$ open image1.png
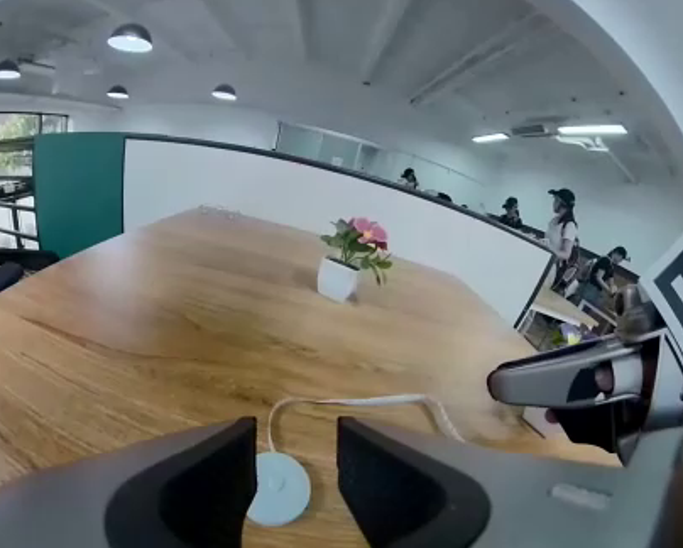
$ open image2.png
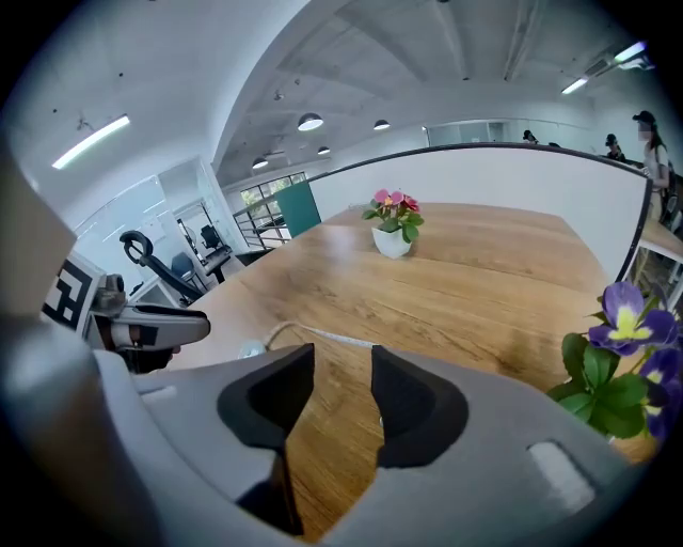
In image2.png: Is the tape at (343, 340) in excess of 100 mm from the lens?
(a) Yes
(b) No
(a)
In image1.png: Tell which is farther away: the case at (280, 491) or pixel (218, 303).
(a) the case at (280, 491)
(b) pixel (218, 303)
(b)
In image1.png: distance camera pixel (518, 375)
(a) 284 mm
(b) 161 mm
(b)
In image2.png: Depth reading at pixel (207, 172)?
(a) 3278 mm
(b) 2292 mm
(b)
